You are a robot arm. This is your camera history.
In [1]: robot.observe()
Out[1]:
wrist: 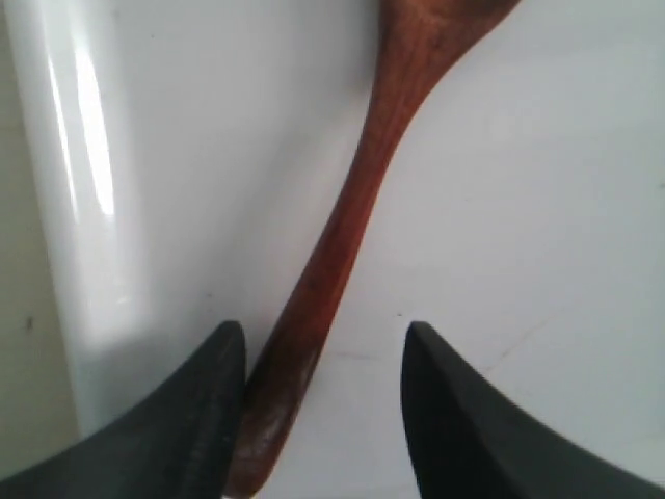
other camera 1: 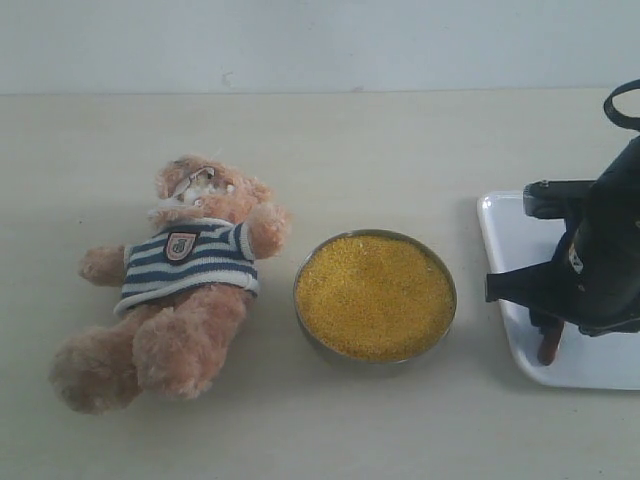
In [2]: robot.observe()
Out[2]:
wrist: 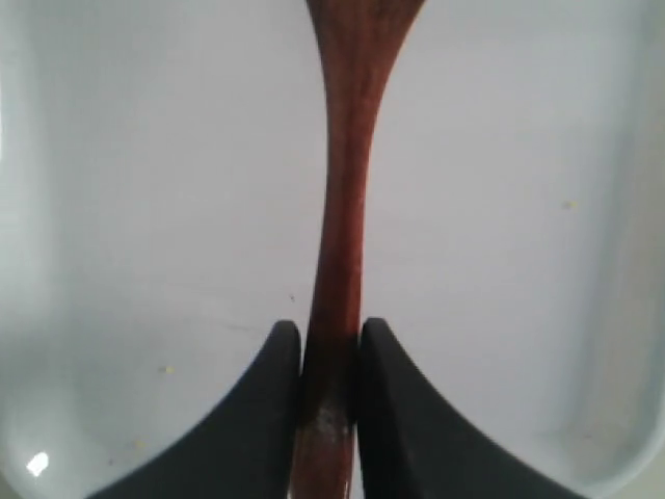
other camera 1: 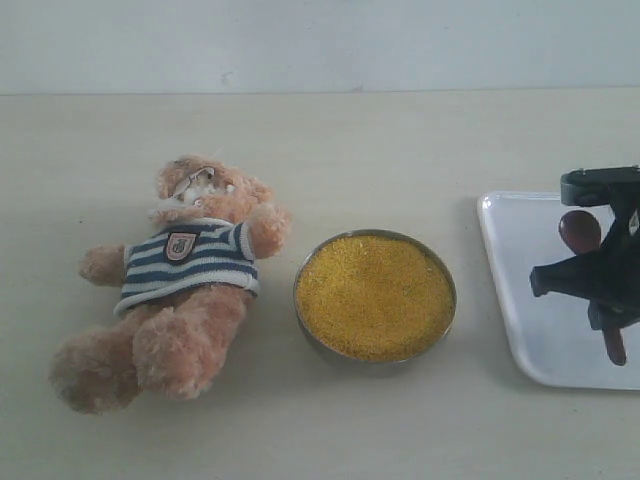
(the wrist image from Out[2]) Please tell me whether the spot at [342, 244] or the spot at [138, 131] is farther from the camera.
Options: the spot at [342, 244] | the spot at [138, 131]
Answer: the spot at [138, 131]
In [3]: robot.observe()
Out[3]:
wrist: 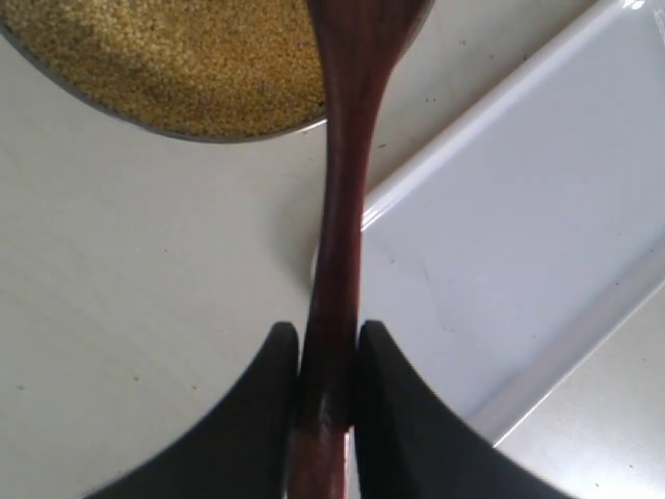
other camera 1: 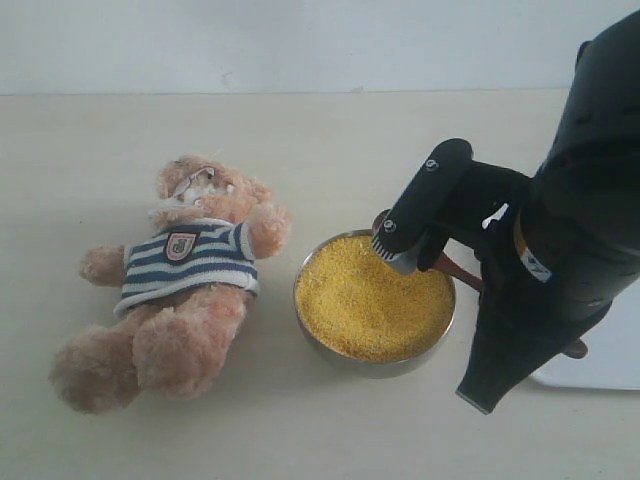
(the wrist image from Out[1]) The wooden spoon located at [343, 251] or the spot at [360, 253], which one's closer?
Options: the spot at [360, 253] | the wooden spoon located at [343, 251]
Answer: the wooden spoon located at [343, 251]
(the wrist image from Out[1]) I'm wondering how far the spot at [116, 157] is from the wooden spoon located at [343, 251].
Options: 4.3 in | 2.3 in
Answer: 2.3 in
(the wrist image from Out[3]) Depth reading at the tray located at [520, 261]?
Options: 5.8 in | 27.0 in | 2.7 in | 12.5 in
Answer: 12.5 in
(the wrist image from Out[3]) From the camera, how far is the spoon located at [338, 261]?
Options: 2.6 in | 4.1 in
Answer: 4.1 in
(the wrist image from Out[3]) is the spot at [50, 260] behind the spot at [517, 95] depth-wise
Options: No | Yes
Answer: No
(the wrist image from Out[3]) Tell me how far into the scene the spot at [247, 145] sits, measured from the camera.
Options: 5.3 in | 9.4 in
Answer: 9.4 in
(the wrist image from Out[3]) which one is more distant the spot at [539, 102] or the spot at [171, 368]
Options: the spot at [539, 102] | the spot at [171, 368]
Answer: the spot at [539, 102]
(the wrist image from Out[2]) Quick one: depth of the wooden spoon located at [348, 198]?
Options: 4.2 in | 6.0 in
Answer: 4.2 in
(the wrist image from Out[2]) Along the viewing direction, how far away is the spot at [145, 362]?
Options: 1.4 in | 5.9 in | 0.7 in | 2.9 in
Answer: 5.9 in
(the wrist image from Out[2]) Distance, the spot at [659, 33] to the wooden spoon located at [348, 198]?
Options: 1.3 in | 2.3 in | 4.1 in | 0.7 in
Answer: 4.1 in
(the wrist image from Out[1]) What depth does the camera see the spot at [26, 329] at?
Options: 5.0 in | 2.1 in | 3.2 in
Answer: 5.0 in
